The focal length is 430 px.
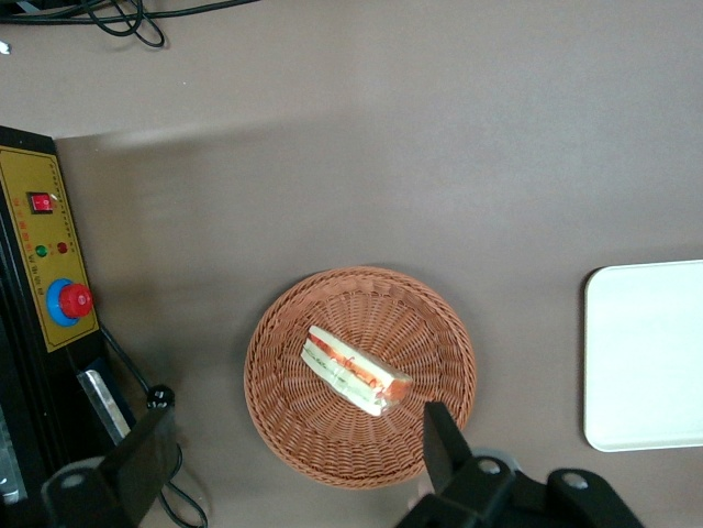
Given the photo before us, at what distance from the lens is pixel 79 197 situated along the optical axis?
21.93 inches

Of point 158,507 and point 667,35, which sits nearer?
point 667,35

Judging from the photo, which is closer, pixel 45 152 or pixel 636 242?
pixel 45 152

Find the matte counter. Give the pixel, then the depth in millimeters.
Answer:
[385,153], 547 millimeters

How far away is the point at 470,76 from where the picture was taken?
532mm

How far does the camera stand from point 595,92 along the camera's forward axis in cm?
53.3

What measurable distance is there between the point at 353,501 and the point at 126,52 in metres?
0.677

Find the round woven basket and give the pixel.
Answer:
(289, 409)

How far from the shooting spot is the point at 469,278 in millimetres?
569

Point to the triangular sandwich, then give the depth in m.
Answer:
(355, 369), 0.519 m

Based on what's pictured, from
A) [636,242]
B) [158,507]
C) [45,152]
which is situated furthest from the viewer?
[158,507]

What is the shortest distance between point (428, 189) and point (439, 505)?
49.6 cm

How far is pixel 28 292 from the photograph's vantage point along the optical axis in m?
0.448

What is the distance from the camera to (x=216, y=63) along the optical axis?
53.3cm

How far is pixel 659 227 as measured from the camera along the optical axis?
1.823ft

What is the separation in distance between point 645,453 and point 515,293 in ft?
0.993

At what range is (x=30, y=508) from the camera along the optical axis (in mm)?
96

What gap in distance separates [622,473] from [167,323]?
2.214ft

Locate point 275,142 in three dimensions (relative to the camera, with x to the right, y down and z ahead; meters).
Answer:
(-0.102, -0.163, 0.546)

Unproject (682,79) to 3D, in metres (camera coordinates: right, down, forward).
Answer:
(0.409, -0.237, 0.530)
